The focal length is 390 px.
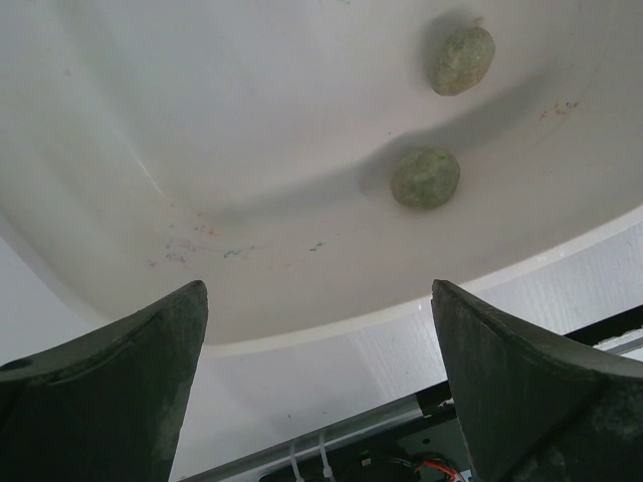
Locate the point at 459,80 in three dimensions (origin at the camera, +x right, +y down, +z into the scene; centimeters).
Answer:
(6.4, -7.6, 18.4)

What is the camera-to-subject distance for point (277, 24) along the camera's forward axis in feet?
0.60

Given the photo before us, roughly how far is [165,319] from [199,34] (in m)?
0.14

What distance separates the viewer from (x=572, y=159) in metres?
0.18

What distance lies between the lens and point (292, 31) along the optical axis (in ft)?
0.61

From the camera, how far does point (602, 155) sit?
17.3cm

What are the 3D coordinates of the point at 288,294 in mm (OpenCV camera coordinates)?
(-17, 26, 190)

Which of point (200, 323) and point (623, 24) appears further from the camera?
point (623, 24)

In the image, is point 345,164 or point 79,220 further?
point 345,164

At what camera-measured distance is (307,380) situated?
0.946ft

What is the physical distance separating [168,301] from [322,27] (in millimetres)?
145

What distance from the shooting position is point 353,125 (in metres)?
0.21

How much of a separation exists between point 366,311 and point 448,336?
0.04 meters

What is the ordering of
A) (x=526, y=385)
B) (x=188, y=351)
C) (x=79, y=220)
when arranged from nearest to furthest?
(x=526, y=385), (x=188, y=351), (x=79, y=220)

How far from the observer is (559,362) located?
7.2 centimetres

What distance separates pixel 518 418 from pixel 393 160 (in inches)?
6.13

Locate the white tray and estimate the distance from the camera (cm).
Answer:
(201, 130), 20.3 cm

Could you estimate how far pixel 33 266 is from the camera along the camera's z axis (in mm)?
146
